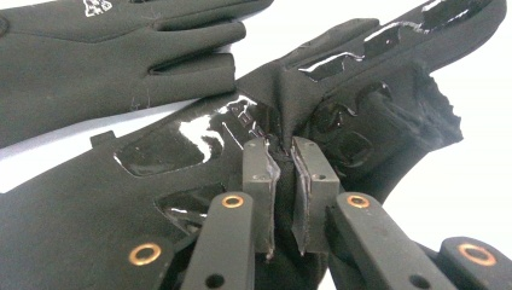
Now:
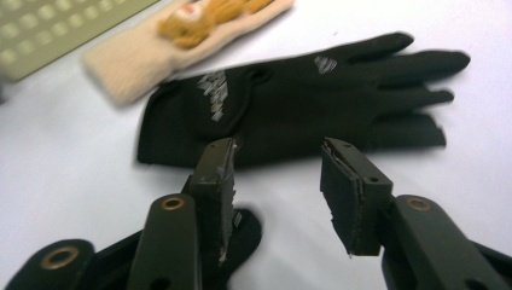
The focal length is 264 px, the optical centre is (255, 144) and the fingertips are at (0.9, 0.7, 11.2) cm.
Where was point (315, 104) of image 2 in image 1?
[73, 57]
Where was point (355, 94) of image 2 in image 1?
[126, 40]
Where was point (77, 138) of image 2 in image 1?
out of view
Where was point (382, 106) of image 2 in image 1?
[157, 53]
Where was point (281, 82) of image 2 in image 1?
[26, 34]
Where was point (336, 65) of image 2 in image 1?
[111, 5]
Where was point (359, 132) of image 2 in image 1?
[126, 89]
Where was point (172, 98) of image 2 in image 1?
out of view
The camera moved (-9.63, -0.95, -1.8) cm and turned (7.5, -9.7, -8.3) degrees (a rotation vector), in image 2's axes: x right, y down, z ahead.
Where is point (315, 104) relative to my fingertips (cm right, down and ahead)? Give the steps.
Same point in image 1: (73, 57)
Lens distortion: small
With the camera's turn undone = (73, 57) rotated by (-7.5, 9.7, 8.3) degrees = (147, 81)
Parallax in x = 147 - 315 = -168 px
Pixels from centre = 147 - 255 = -108 px
Depth = (focal length × move right - pixels from centre × move ahead) / parallax = (264 × (-9.63) - (-108) × (-1.8)) / (-168) = (-2542.32 - 194.4) / (-168) = -2736.72 / (-168) = 16.3 cm
Right of the camera = (x - centre x) × depth / focal length = (315 - 255) × 16.3 / 264 = 3.7 cm
Down from the camera = (y - centre y) × depth / focal length = (104 - 144) × 16.3 / 264 = -2.5 cm
From the fingertips = (right, down, depth) - fingertips = (3.7, -2.5, 16.3) - (0.9, 0.7, 11.2) = (2.8, -3.2, 5.1) cm
Between the fingers? no
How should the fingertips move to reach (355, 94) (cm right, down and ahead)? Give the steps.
Same point in image 1: (126, 40)
Lens distortion: small
With the camera's turn undone = (126, 40) rotated by (-7.5, 9.7, 8.3) degrees = (194, 70)
Parallax in x = 194 - 355 = -161 px
Pixels from centre = 194 - 255 = -61 px
Depth = (focal length × move right - pixels from centre × move ahead) / parallax = (264 × (-9.63) - (-61) × (-1.8)) / (-161) = (-2542.32 - 109.8) / (-161) = -2652.12 / (-161) = 16.5 cm
Right of the camera = (x - centre x) × depth / focal length = (355 - 255) × 16.5 / 264 = 6.2 cm
Down from the camera = (y - centre y) × depth / focal length = (94 - 144) × 16.5 / 264 = -3.1 cm
From the fingertips = (right, down, depth) - fingertips = (6.2, -3.1, 16.5) - (0.9, 0.7, 11.2) = (5.3, -3.8, 5.3) cm
Between the fingers? no
